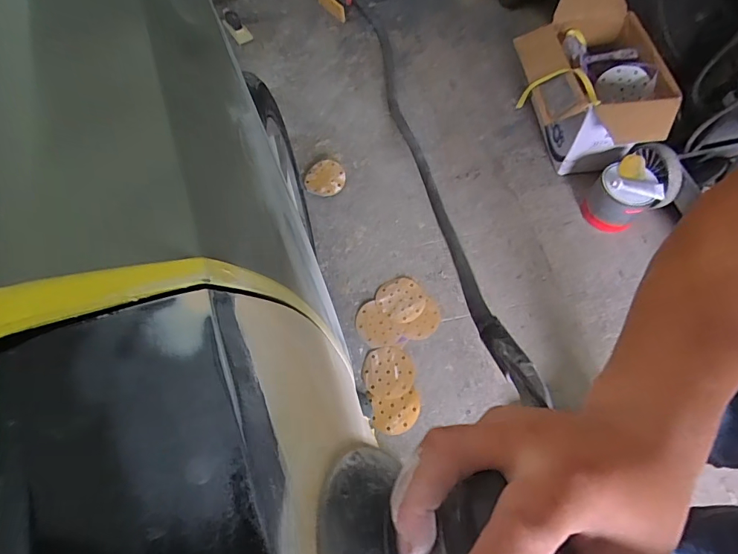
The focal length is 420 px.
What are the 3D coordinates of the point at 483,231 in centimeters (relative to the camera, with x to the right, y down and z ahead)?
(38.1, -15.4, 143.1)

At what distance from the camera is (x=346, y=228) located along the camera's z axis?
1444mm

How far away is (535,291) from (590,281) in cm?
16.6

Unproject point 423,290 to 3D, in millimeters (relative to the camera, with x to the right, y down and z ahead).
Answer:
(171, 42, 1336)

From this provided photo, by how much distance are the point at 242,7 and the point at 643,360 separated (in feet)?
7.613

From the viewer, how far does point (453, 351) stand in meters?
1.252

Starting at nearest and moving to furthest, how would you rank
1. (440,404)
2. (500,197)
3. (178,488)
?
(178,488) < (440,404) < (500,197)

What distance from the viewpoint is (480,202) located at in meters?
1.478

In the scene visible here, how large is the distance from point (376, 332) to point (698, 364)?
3.471ft

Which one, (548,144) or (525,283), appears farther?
(548,144)

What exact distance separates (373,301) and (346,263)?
170 millimetres

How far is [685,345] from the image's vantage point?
25.3 cm

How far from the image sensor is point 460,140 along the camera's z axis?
5.343 ft

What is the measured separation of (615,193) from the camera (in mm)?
1303

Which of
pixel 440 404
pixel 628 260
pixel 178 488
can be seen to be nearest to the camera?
pixel 178 488

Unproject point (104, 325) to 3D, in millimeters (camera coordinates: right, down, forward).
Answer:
(-104, 19, 163)

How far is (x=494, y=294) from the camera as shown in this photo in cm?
133.8

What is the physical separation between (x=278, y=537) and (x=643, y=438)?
0.575ft

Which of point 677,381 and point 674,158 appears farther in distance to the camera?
point 674,158

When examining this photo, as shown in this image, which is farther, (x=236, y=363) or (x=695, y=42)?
(x=695, y=42)

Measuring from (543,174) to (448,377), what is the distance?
81.9 cm

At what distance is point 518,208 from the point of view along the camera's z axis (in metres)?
1.473

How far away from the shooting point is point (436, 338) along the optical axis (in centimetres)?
127.1
